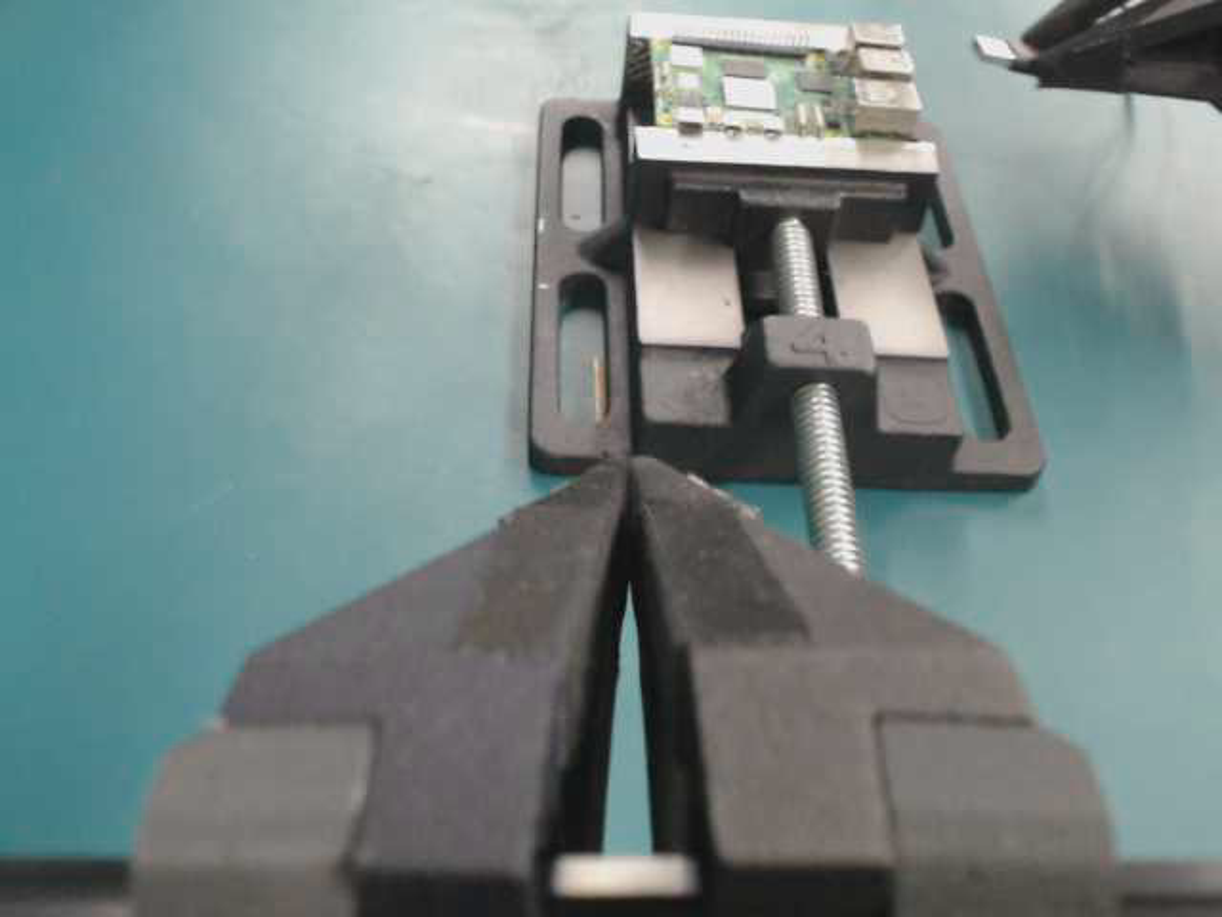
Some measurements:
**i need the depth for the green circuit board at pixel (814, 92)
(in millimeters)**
Looking through the camera, the green circuit board at pixel (814, 92) is about 433 millimeters away.

